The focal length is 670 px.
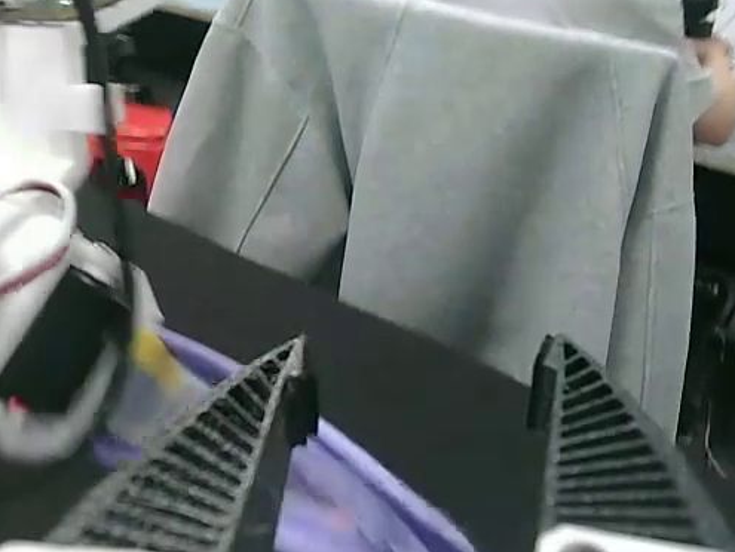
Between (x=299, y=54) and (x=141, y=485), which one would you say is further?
(x=299, y=54)

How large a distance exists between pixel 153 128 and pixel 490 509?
1.32 m

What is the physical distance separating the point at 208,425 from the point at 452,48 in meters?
0.49

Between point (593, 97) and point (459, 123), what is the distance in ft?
0.35

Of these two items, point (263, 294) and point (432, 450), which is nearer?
point (432, 450)

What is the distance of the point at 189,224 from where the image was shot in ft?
2.25

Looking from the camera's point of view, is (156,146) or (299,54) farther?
(156,146)

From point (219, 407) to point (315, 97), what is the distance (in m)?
0.55

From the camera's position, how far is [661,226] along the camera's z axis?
21.34 inches

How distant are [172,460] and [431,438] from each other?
13.06 inches

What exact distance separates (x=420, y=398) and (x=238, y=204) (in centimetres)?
33.3

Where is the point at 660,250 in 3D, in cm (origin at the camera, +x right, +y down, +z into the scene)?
(23.8, -2.1, 54.8)

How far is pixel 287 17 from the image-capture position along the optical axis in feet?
2.00

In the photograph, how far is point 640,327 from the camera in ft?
1.87

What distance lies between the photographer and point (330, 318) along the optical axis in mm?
503

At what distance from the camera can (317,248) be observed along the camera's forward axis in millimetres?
673

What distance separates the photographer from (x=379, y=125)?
0.59 m

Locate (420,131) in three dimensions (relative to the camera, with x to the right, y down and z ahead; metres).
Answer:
(0.046, -0.125, 0.574)

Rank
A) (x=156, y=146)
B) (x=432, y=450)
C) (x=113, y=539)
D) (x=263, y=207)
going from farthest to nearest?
(x=156, y=146) → (x=263, y=207) → (x=432, y=450) → (x=113, y=539)

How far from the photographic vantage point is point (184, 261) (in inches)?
21.35

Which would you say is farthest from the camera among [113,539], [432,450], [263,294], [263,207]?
[263,207]

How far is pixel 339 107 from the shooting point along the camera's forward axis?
612 mm

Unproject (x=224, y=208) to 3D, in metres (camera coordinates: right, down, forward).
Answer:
(-0.147, -0.070, 0.694)
